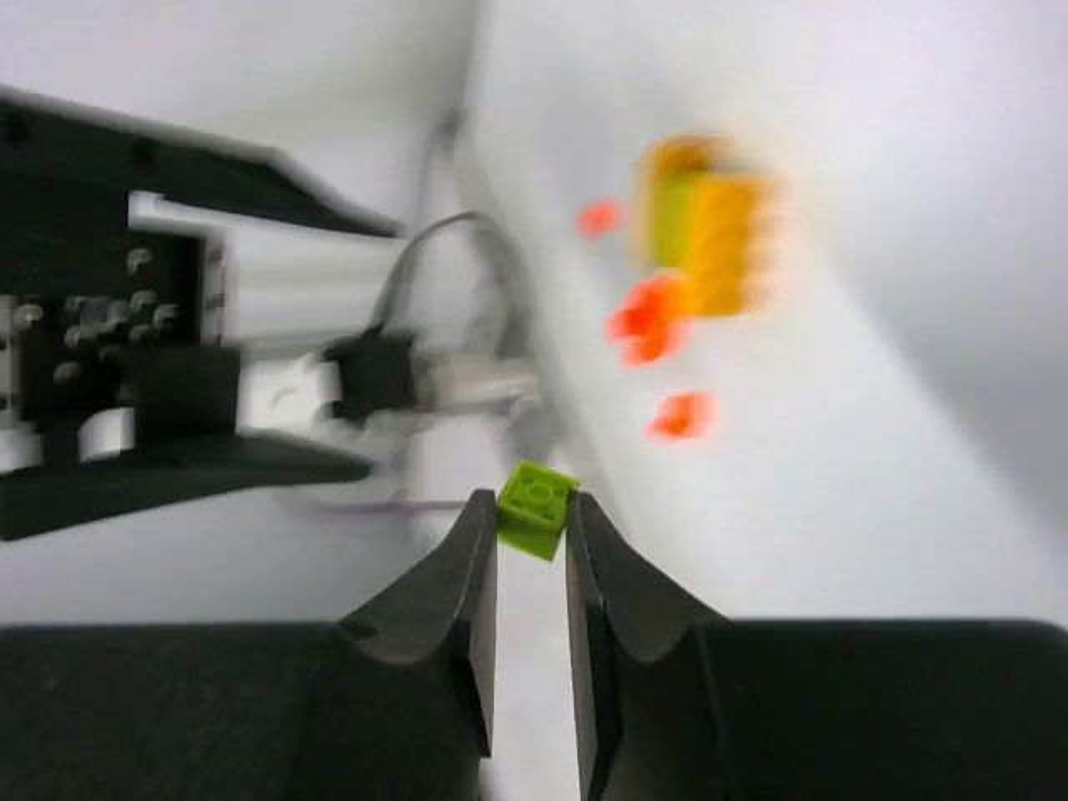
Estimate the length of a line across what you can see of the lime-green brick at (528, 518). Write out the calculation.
True size ≈ 2.0 cm
Edges: (518, 548), (546, 469)
Size in pixels = √((546 - 518)² + (548 - 469)²) = 84 px
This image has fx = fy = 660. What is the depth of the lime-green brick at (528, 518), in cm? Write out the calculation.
Depth = focal length × true size / size in pixels = 660 × 2.0 / 84 = 15.7 cm
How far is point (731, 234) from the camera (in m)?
0.30
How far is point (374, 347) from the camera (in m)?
0.52
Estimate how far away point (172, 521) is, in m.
1.13
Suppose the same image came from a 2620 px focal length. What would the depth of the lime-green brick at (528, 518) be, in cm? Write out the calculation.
Depth = focal length × true size / size in pixels = 2620 × 2.0 / 84 = 62.4 cm
